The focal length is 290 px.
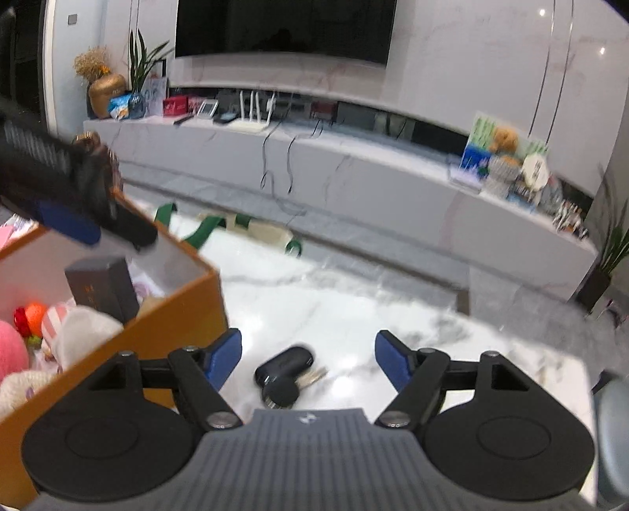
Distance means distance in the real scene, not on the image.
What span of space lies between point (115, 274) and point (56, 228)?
9.4 cm

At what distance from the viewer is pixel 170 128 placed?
4.568 feet

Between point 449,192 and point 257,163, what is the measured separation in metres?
0.863

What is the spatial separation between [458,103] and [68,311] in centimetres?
142.9

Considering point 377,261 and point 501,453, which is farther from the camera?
point 377,261

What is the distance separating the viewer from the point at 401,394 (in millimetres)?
67

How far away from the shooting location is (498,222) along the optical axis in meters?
1.021

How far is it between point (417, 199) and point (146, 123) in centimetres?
156.8

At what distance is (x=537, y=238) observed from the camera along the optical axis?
0.967m

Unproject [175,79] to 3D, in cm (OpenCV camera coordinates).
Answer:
(-85.5, -118.3, 147.0)

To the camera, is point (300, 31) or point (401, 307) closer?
point (401, 307)

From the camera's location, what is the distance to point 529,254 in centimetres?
101.9

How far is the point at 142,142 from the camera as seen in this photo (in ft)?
5.017

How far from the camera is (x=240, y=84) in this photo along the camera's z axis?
1.372 meters

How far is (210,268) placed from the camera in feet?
0.675

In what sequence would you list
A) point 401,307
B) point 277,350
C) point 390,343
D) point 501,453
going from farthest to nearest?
point 401,307 → point 277,350 → point 390,343 → point 501,453

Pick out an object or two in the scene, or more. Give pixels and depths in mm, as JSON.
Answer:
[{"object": "box", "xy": [177, 326], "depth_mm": 190}, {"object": "dark case", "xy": [104, 287], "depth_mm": 235}]

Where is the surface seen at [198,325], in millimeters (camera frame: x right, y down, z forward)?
(-84, 46, 208)
